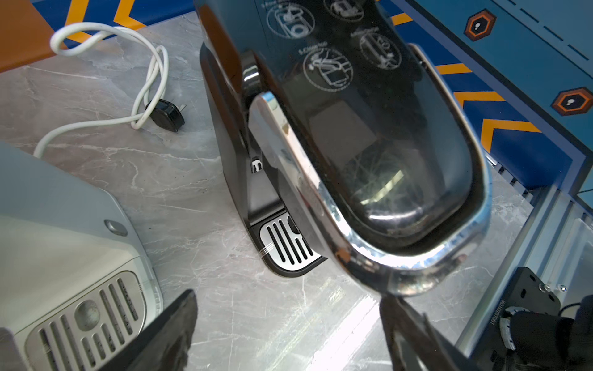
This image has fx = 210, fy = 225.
> what depth is pixel column 223, row 336 at
Answer in mm.
About 247 millimetres.
> hey which is further back, pixel column 334, row 67 or pixel column 302, row 247
Pixel column 302, row 247.
> For this image, is the camera closer to pixel column 456, row 66 or not, when compared with pixel column 284, row 152? Return a boolean.
False
> Pixel column 163, row 138 vs pixel column 514, row 168, which is nearer the lens?
Pixel column 163, row 138.
